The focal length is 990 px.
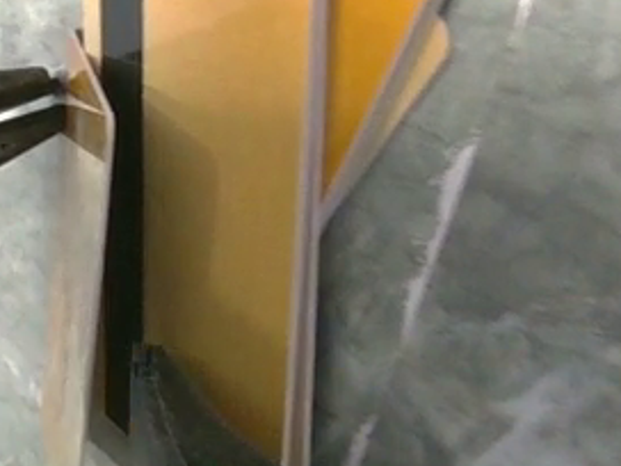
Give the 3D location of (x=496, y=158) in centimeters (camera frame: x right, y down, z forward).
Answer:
(1.8, -0.8, 10.8)

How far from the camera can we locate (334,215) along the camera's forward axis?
0.13m

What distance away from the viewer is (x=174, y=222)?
146 millimetres

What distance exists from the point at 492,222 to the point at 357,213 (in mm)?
20

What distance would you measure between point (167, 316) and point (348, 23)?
0.189ft

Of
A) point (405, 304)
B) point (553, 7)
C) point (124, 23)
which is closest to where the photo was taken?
point (553, 7)

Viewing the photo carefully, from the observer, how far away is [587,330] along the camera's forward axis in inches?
4.08

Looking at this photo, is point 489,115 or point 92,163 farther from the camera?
point 92,163

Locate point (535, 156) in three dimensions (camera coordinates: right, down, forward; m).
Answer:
(0.021, -0.008, 0.105)

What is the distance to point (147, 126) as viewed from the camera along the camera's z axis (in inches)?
5.82

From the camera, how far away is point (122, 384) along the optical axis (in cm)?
17.3

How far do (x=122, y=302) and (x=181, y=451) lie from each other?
70mm

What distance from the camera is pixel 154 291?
0.506 feet

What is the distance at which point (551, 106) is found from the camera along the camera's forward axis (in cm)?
10.2

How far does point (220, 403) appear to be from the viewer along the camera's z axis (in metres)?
0.15

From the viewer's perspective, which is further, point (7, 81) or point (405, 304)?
point (7, 81)

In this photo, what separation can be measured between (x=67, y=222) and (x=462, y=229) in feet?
0.30

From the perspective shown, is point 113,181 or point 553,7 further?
point 113,181

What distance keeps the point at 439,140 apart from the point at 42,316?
0.395 feet

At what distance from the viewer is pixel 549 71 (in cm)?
10.2

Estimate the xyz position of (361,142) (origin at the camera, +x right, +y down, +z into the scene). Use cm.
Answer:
(0.5, -1.0, 11.9)

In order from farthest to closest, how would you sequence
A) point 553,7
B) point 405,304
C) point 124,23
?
1. point 124,23
2. point 405,304
3. point 553,7
